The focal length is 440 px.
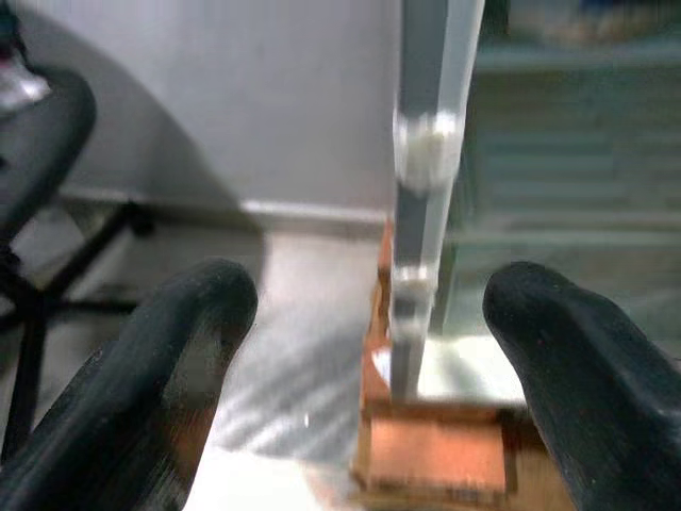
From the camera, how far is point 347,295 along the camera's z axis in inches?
36.15

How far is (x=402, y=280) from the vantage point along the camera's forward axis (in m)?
0.328

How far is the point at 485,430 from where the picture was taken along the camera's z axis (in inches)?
26.89

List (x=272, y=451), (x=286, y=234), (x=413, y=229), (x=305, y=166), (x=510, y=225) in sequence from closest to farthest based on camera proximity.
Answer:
(x=413, y=229) < (x=510, y=225) < (x=272, y=451) < (x=305, y=166) < (x=286, y=234)

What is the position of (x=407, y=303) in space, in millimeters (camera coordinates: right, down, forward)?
(53, 38, 356)

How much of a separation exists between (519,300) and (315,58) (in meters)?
0.690

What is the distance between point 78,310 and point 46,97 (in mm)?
427

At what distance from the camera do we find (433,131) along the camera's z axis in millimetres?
215

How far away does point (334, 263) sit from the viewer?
3.157ft

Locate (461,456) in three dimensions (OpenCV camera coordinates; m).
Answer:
(0.185, 0.312, 0.668)

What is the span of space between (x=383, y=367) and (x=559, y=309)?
0.559 metres

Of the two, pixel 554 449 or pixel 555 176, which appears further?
pixel 555 176

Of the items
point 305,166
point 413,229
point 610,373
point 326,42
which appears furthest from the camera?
point 305,166

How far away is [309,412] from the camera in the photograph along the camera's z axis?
79.5cm

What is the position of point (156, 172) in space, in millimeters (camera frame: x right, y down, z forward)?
(-410, -186, 931)

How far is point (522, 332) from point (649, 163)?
1.412 ft

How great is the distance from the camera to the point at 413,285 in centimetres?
33.2

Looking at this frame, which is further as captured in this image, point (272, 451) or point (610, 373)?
point (272, 451)

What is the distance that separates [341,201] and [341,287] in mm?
186

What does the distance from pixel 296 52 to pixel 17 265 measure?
0.801 m

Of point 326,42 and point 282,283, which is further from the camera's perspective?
point 282,283

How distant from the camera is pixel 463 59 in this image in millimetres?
190

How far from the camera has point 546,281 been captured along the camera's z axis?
0.275ft
